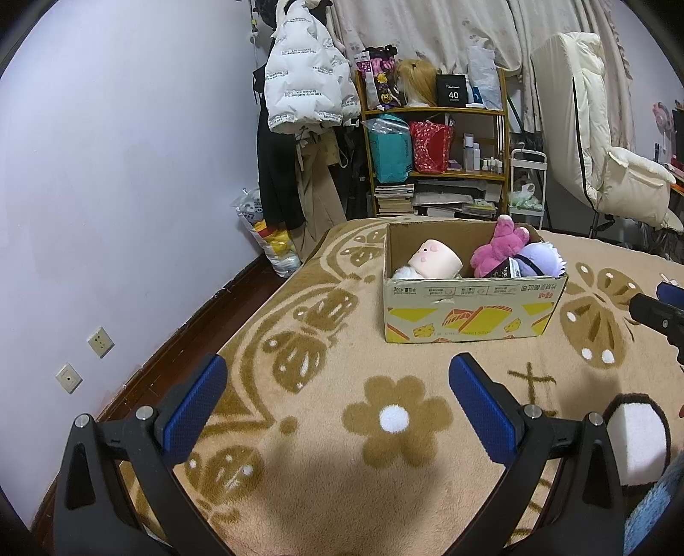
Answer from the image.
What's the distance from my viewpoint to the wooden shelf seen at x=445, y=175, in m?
1.115 metres

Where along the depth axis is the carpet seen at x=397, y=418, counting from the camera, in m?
0.255 metres

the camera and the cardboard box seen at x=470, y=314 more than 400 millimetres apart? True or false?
false

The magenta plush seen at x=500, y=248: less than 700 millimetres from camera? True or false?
true

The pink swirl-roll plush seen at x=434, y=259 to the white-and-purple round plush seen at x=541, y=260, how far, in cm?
14.8 centimetres

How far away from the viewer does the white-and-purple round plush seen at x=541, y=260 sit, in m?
0.262 metres

